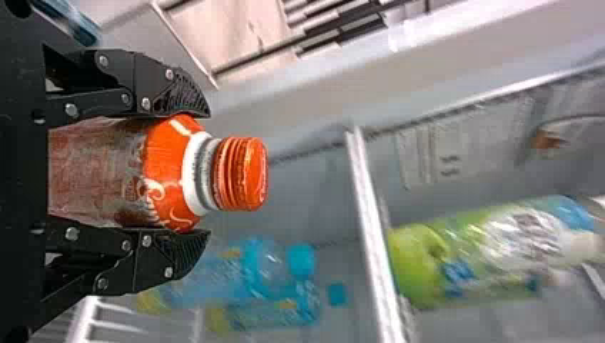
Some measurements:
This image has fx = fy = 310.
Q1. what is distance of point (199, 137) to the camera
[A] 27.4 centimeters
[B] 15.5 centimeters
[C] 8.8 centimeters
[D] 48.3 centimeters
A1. B

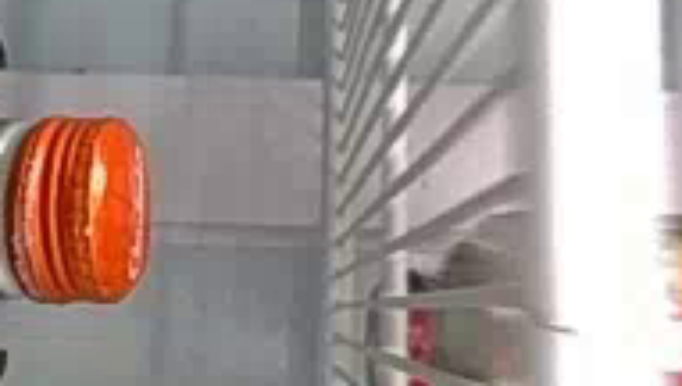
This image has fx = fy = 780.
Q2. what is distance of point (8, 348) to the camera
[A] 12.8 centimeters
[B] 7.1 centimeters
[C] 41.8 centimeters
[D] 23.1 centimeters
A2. C

